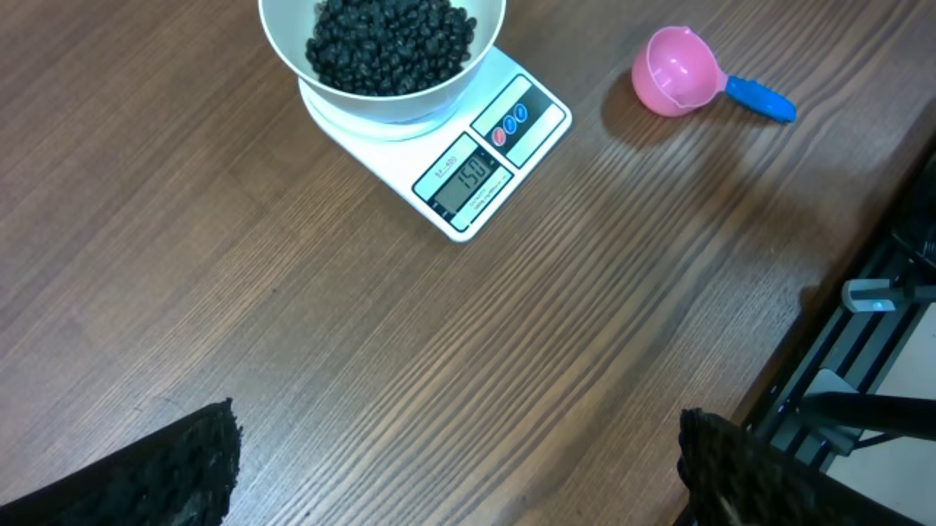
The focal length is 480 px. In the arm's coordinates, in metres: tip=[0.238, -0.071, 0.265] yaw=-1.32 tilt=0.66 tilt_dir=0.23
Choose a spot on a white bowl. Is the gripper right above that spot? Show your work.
White bowl: pixel (375, 110)
Where the gripper would land: (461, 379)
Error right in the picture ≈ -0.061 m
Error up in the picture ≈ 0.181 m
Picture right, in the arm's axes = (cos(yaw), sin(yaw)) = (cos(-1.32), sin(-1.32)) = (0.248, -0.969)
Picture up, in the arm's axes = (-sin(yaw), cos(yaw)) = (0.969, 0.248)
Move = error right · picture right + error up · picture up = -0.061 · (0.248, -0.969) + 0.181 · (0.969, 0.248) = (0.160, 0.104) m
Target = tip + move = (0.238, -0.071) + (0.160, 0.104) = (0.398, 0.033) m
Distance to move = √(0.160² + 0.104²) = 0.191 m
Lined up (within 0.02 m)? 0.191 ≥ 0.02, so no
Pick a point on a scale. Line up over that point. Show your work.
Scale: pixel (457, 158)
Where the gripper would land: (461, 379)
Error right in the picture ≈ -0.005 m
Error up in the picture ≈ 0.174 m
Picture right, in the arm's axes = (cos(yaw), sin(yaw)) = (cos(-1.32), sin(-1.32)) = (0.248, -0.969)
Picture up, in the arm's axes = (-sin(yaw), cos(yaw)) = (0.969, 0.248)
Move = error right · picture right + error up · picture up = -0.005 · (0.248, -0.969) + 0.174 · (0.969, 0.248) = (0.167, 0.048) m
Target = tip + move = (0.238, -0.071) + (0.167, 0.048) = (0.405, -0.023) m
Distance to move = √(0.167² + 0.048²) = 0.174 m
Lined up before the move (within 0.02 m)? 0.174 ≥ 0.02, so no
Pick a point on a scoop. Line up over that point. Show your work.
Scoop: pixel (677, 75)
Where the gripper would land: (461, 379)
Error right in the picture ≈ 0.189 m
Error up in the picture ≈ 0.263 m
Picture right, in the arm's axes = (cos(yaw), sin(yaw)) = (cos(-1.32), sin(-1.32)) = (0.248, -0.969)
Picture up, in the arm's axes = (-sin(yaw), cos(yaw)) = (0.969, 0.248)
Move = error right · picture right + error up · picture up = 0.189 · (0.248, -0.969) + 0.263 · (0.969, 0.248) = (0.302, -0.118) m
Target = tip + move = (0.238, -0.071) + (0.302, -0.118) = (0.540, -0.189) m
Distance to move = √(0.302² + (-0.118)²) = 0.324 m
Lined up before the move (within 0.02 m)? 0.324 ≥ 0.02, so no
